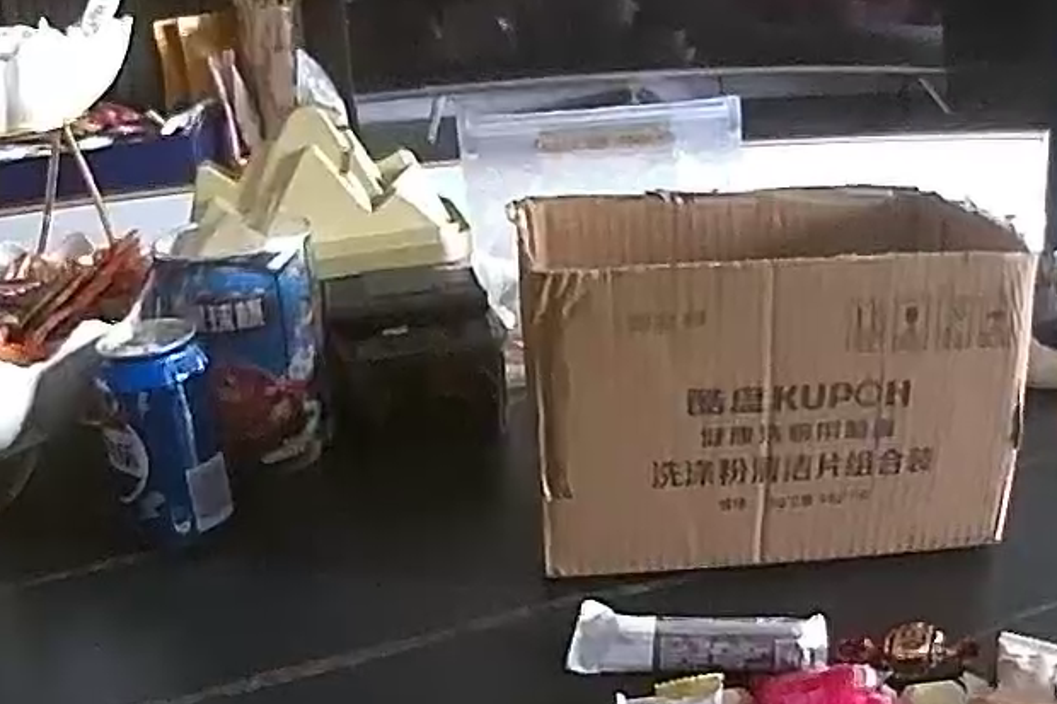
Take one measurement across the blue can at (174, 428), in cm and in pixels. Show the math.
Real size ~ 6.0 cm
Edges: (104, 442), (216, 421)
Size in pixels = sqrt((216 - 104)**2 + (442 - 421)**2) = 114 px
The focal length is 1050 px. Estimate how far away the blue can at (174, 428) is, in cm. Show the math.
Distance from the camera = focal length * real size / size in pixels = 1050 * 6.0 / 114 = 55.3 cm
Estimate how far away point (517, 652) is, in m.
0.448
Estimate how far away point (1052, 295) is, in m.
0.683
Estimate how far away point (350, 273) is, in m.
0.684
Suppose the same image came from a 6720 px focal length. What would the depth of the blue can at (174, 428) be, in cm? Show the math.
Distance from the camera = focal length * real size / size in pixels = 6720 * 6.0 / 114 = 353.7 cm
